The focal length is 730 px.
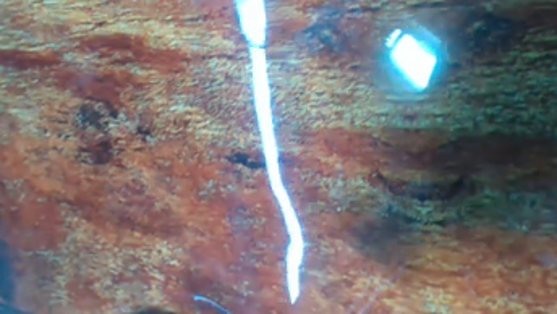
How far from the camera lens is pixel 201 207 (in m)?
0.337

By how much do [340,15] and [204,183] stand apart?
0.110m

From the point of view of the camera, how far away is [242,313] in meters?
0.356

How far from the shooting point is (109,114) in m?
0.340

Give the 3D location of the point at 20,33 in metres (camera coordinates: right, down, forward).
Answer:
(-0.122, -0.059, 0.347)

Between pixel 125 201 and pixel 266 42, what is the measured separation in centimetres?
13.1

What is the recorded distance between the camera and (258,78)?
0.286 m

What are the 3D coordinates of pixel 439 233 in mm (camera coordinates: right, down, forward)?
(60, 29, 275)

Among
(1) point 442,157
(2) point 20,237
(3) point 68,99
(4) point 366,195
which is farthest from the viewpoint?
(2) point 20,237

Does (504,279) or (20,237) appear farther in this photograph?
(20,237)

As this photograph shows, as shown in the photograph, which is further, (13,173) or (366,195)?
(13,173)

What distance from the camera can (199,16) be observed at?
28.7cm

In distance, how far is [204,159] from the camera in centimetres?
32.1

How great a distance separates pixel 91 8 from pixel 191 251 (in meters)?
0.123

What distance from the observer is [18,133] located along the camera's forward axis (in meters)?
0.384

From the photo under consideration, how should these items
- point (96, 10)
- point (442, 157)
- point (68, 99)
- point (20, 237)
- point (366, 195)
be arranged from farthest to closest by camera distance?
point (20, 237), point (68, 99), point (96, 10), point (366, 195), point (442, 157)

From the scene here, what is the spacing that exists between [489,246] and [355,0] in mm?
101

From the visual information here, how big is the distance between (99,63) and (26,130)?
3.00 inches

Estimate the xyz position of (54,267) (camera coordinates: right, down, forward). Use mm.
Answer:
(-131, 65, 426)

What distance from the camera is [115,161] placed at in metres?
0.354

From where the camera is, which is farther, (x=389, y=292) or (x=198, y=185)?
(x=198, y=185)

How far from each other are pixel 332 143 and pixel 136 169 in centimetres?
11.1

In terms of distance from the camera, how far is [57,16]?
12.95 inches
